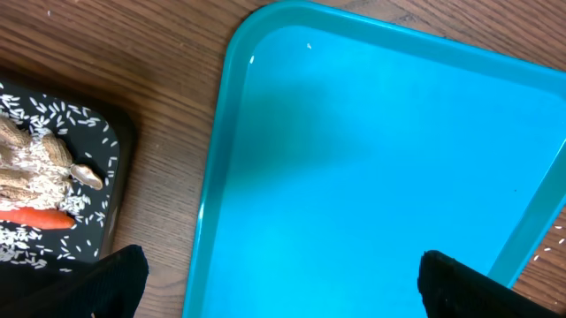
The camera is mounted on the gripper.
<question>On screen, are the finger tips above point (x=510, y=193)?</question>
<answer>no</answer>
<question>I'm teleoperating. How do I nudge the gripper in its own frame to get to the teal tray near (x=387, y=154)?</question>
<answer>8.6 cm right, 2.8 cm down, 14.6 cm forward</answer>
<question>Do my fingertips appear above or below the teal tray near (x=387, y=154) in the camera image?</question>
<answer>below</answer>
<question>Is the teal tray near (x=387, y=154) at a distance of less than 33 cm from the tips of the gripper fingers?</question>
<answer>yes</answer>
